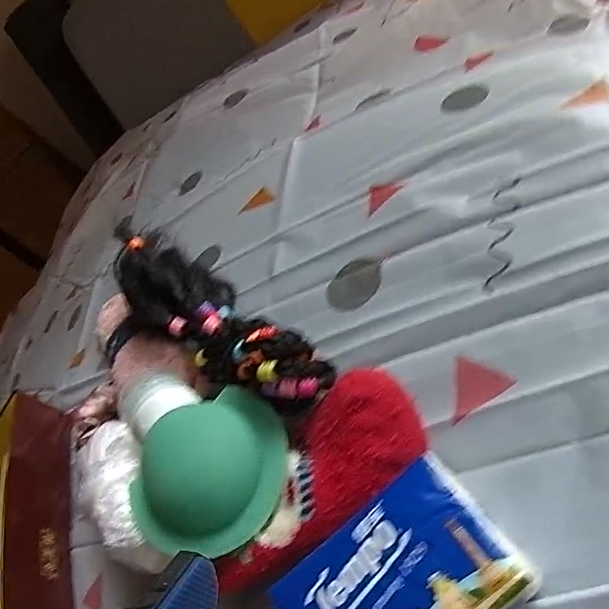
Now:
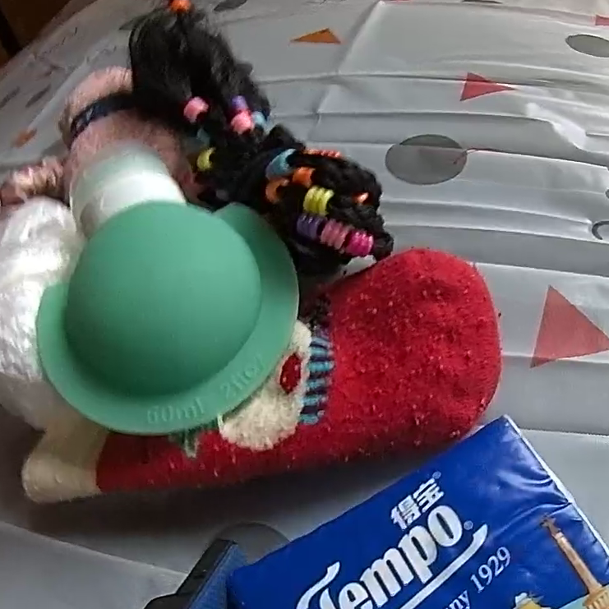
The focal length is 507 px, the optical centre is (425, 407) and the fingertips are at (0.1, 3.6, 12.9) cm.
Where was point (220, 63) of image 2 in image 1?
[180, 282]
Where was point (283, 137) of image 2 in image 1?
[239, 327]
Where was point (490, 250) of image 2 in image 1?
[409, 344]
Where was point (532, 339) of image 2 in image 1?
[450, 404]
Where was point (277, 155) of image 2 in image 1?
[235, 346]
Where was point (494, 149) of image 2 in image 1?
[400, 252]
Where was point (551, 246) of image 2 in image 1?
[453, 319]
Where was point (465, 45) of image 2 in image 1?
[366, 155]
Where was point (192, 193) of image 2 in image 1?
[203, 384]
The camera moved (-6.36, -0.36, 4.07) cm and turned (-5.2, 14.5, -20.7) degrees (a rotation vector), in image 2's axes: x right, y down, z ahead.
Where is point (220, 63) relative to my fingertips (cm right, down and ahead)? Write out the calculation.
Same point in image 1: (180, 282)
Lens distortion: too large to triangulate
Estimated depth: about 13.6 cm
Right of the camera: about -7.2 cm
Down from the camera: about -12.0 cm
From the fingertips = (right, down, depth) - fingertips = (-7.2, -12.0, 13.6) - (0.1, 3.6, 12.9) = (-7.3, -15.6, 0.7) cm
If I closed now, would that point be between the fingertips? no
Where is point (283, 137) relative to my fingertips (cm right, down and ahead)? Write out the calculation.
Same point in image 1: (239, 327)
Lens distortion: noticeable, but triangulation still works here
With the camera's turn undone = (239, 327) rotated by (5.2, -14.5, 20.7) degrees = (129, 170)
Parallax in x = 129 - 283 = -154 px
Pixels from centre = 129 - 425 = -296 px
Depth = (focal length * move right - pixels from centre * move ahead) / parallax = (507 * (-6.36) - (-296) * 4.07) / (-154) = (-3224.52 - (-1204.72)) / (-154) = -2019.8 / (-154) = 13.1 cm
Right of the camera: about -4.2 cm
Down from the camera: about -8.0 cm
From the fingertips = (right, down, depth) - fingertips = (-4.2, -8.0, 13.1) - (0.1, 3.6, 12.9) = (-4.3, -11.6, 0.2) cm
If I closed now, would that point be between the fingertips? no
